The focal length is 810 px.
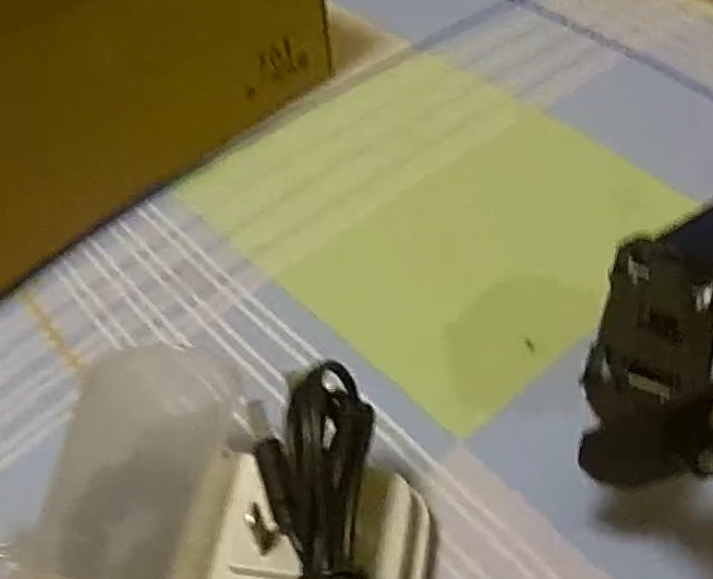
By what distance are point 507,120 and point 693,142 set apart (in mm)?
82

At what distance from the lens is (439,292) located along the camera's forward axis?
28.3 centimetres

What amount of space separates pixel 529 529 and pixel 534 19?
0.286 meters

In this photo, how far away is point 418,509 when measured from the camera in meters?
0.209

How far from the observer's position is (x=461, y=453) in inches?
9.42

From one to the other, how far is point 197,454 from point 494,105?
22.5 cm

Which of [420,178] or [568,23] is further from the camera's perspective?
[568,23]

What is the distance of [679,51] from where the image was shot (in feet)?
1.253

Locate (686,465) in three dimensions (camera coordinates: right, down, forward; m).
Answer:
(0.070, 0.035, 0.159)

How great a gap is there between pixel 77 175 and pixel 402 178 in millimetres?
127

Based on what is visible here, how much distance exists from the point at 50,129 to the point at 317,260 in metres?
0.110

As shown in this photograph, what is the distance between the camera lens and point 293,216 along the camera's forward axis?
1.039 feet

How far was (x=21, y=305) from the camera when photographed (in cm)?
30.0

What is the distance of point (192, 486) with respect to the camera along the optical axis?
0.640ft

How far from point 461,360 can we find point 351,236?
7.1 centimetres

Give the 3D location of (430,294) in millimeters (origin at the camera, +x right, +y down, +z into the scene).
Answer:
(25, 2, 283)

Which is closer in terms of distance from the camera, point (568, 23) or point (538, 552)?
point (538, 552)

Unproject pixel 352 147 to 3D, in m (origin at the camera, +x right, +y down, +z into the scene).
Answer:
(-0.002, -0.060, 0.343)

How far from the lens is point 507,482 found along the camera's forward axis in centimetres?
23.1

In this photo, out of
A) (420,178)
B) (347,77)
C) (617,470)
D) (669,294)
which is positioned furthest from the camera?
(347,77)

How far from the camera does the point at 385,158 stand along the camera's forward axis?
0.336m

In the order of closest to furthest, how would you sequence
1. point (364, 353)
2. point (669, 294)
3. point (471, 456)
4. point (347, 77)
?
1. point (669, 294)
2. point (471, 456)
3. point (364, 353)
4. point (347, 77)

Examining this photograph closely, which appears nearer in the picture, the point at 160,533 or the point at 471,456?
the point at 160,533
